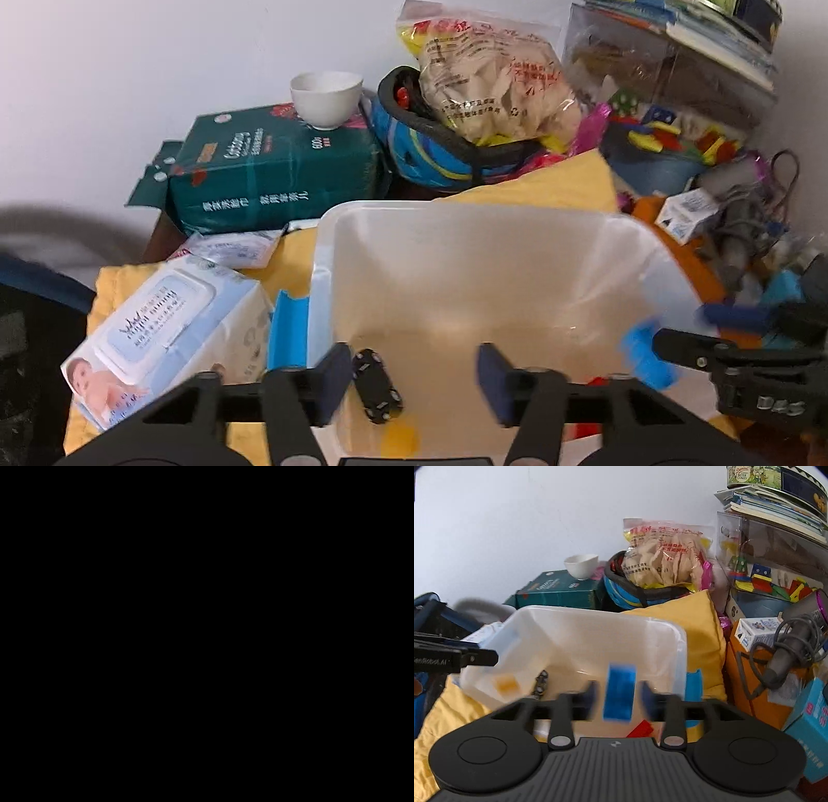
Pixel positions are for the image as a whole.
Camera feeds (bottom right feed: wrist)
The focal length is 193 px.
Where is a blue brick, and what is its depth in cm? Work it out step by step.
Location: (619, 696)
Edges: (605, 691), (634, 695)
Size in the image = sqrt((634 - 605)**2 + (695 - 691)**2) = 29 px
True size ~ 2.0 cm
Distance from the camera = focal length * true size / size in the image = 193 * 2.0 / 29 = 13.3 cm
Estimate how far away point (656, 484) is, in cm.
42.5
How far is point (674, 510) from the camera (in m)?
0.472
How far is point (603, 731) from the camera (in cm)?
27.2
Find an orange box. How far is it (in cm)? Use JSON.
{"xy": [750, 678], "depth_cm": 26.3}
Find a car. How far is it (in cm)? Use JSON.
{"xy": [541, 681], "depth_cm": 33.5}
